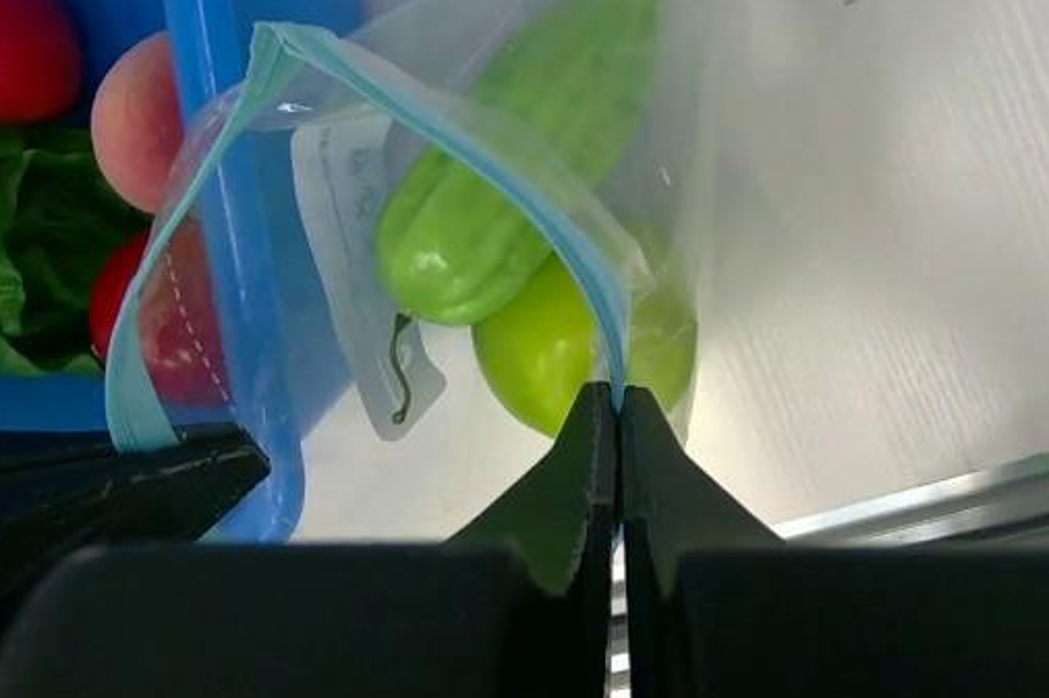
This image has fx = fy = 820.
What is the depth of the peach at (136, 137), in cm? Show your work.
True size ≈ 5.6 cm
Edge pixels: (136, 46), (136, 206)
Size in the image = 206 - 46 = 160 px
Depth = focal length * true size / size in the image = 820 * 5.6 / 160 = 28.7 cm
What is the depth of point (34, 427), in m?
0.33
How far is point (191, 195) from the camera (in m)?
0.20
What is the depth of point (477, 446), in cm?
37.1
